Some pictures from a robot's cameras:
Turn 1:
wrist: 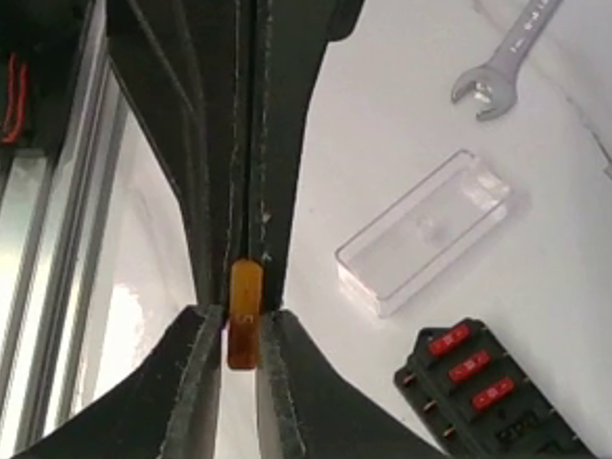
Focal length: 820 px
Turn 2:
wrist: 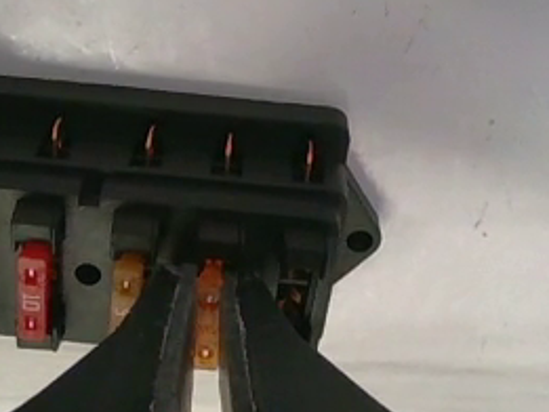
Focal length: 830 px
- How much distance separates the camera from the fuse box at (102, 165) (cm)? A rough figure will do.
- about 14 cm
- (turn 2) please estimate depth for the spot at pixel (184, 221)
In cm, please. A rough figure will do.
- about 14 cm
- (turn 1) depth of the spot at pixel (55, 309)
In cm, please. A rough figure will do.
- about 44 cm
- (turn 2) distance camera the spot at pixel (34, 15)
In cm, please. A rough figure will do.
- about 15 cm
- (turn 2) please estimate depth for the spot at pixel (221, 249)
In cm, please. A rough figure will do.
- about 14 cm
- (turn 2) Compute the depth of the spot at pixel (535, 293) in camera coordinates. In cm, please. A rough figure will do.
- about 19 cm
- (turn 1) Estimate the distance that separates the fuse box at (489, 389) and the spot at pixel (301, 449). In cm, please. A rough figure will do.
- about 29 cm
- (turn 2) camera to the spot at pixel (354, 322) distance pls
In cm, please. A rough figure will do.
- about 19 cm
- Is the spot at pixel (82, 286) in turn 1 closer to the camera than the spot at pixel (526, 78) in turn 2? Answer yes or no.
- no
